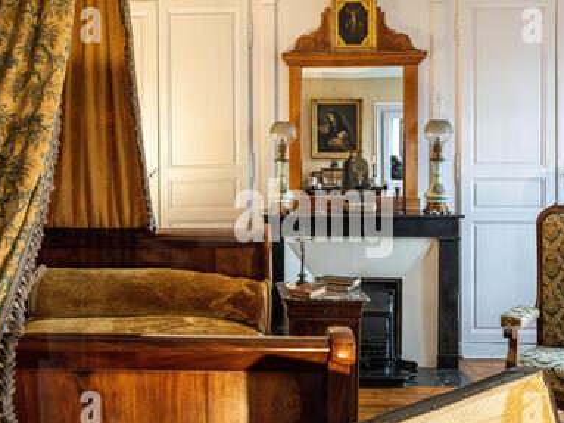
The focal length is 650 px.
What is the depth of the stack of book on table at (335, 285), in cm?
333.6
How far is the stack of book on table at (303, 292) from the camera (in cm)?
319.6
